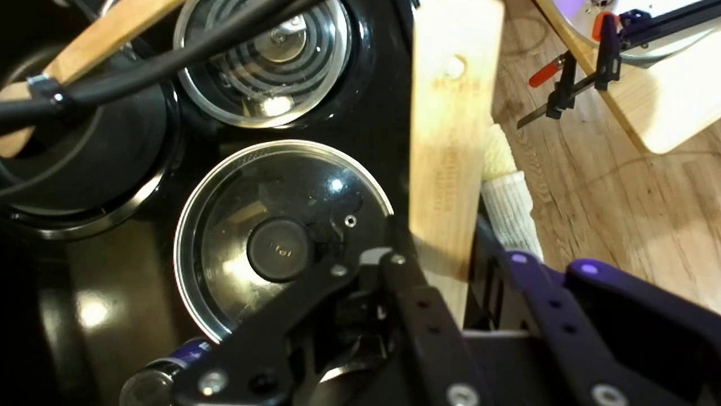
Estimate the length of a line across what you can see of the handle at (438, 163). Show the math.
Actual size: about 2.5 cm
Edge pixels: (409, 162), (484, 165)
Size in the image = sqrt((484 - 409)^2 + (165 - 162)^2) = 75 px
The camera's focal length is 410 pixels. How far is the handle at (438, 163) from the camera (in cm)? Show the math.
Depth = focal length * actual size / size in the image = 410 * 2.5 / 75 = 13.7 cm
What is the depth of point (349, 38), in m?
0.42
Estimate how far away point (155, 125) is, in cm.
38.1
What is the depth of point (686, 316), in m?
0.10
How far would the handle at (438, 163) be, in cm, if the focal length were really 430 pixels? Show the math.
Depth = focal length * actual size / size in the image = 430 * 2.5 / 75 = 14.3 cm
